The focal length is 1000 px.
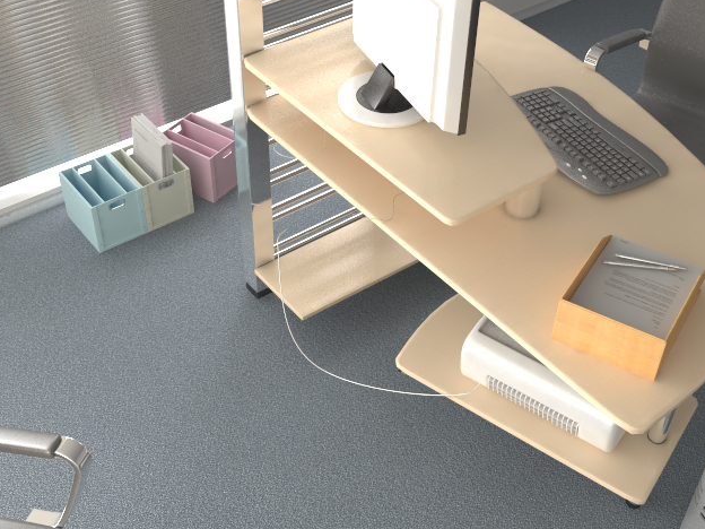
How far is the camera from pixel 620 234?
2.37 metres

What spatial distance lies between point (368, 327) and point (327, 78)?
35.4 inches

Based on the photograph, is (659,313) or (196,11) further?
(196,11)

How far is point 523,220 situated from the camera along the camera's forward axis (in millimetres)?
2404

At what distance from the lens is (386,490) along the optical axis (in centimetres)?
270

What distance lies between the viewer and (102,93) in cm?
355

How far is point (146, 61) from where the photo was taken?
142 inches

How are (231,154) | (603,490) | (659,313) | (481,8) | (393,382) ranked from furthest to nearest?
1. (231,154)
2. (481,8)
3. (393,382)
4. (603,490)
5. (659,313)

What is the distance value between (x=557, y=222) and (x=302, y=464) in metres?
0.97

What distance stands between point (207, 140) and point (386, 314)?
987 mm

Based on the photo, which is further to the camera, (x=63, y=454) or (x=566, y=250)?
(x=566, y=250)

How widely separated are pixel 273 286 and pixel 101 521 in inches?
34.4

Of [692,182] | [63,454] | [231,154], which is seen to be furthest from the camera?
[231,154]

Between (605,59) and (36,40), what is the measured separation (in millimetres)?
2409

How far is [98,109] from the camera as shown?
11.8 feet

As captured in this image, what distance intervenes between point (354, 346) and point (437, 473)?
1.72 feet

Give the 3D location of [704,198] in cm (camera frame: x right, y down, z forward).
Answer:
(87, -16, 248)

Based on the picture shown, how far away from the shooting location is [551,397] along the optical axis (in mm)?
2435

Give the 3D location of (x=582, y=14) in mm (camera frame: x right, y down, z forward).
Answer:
(1073, -1167, 4688)

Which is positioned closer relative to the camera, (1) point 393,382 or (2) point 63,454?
(2) point 63,454

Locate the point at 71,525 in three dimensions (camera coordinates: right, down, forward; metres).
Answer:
(-0.73, 0.68, 2.60)

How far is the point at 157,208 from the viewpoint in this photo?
11.3 ft

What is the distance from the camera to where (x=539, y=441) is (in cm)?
248
